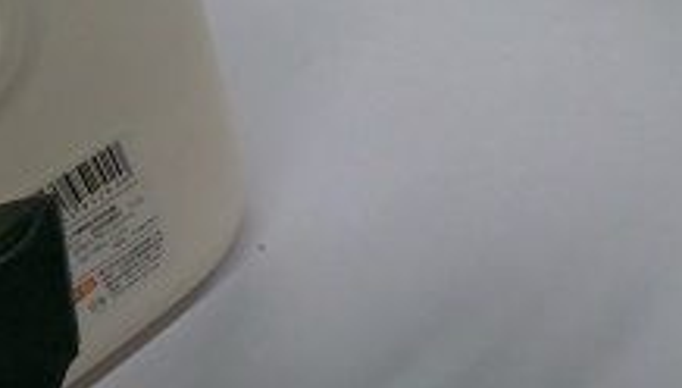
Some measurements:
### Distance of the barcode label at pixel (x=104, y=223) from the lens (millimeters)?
130 millimeters.

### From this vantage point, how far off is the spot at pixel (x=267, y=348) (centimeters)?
16.2 centimeters.

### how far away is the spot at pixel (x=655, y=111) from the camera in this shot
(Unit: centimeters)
20.1 centimeters.

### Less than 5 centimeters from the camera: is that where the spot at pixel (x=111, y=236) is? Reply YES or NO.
NO.

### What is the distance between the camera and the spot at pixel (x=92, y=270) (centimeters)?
13.4 centimeters.

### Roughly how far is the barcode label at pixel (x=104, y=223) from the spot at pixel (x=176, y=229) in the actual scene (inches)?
0.8 inches.

